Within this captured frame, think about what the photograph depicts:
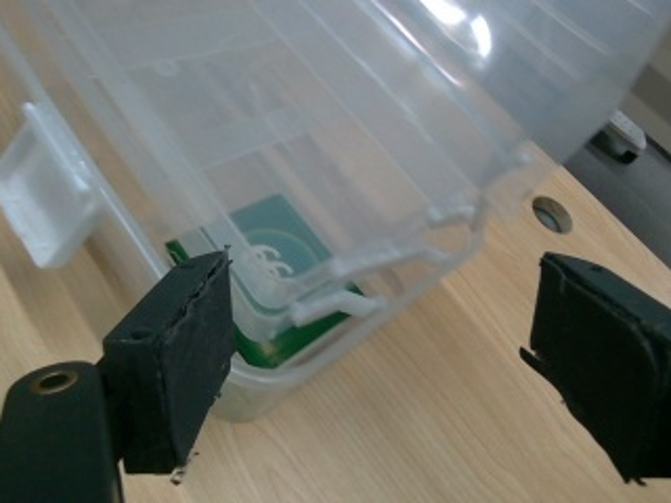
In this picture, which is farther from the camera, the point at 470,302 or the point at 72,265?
the point at 470,302

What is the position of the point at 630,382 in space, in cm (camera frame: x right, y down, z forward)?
(4.6, 2.1, 7.0)

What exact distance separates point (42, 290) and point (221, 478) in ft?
0.51

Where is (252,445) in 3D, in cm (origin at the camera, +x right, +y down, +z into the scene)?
(-4.8, 11.3, 26.5)

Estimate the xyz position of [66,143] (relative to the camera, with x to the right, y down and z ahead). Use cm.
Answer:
(-12.9, -5.2, 22.0)

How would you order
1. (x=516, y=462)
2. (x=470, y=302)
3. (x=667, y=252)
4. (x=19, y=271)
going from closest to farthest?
(x=19, y=271) → (x=516, y=462) → (x=470, y=302) → (x=667, y=252)

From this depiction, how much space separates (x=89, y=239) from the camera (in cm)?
30.2

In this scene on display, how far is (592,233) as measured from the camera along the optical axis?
1.559 ft

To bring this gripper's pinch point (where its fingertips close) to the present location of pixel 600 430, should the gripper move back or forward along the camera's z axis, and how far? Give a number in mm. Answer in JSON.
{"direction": "back", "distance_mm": 35}

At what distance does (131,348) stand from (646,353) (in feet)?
0.25

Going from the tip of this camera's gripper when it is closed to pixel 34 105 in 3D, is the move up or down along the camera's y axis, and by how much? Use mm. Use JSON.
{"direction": "up", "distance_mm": 79}

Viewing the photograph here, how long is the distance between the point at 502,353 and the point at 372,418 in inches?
4.99

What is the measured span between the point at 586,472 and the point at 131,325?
361 mm

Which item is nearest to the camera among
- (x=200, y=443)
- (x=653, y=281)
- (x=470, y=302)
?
(x=200, y=443)

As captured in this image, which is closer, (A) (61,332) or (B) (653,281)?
(A) (61,332)

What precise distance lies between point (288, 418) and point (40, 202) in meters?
0.18

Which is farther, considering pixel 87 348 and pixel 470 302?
pixel 470 302

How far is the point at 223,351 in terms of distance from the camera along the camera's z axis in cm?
9.2

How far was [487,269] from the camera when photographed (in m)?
0.40

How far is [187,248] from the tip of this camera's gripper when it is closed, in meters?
0.15

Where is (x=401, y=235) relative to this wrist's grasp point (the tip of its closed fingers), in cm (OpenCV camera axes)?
(2.4, -1.5, 12.4)

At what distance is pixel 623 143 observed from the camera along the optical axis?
1.69 m

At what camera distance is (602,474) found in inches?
12.83

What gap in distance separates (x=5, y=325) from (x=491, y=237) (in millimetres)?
377

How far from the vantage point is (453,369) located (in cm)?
33.5

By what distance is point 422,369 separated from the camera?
0.33 m

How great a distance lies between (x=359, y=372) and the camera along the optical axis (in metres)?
0.31
